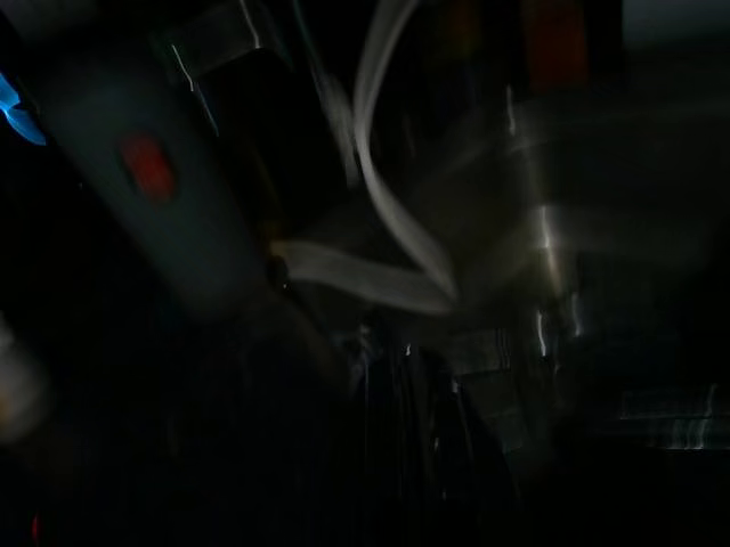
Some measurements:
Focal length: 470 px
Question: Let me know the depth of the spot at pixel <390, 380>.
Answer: about 9.8 centimetres

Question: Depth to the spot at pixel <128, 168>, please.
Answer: about 38.4 centimetres

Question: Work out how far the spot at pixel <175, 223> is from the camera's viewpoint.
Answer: about 40.5 centimetres

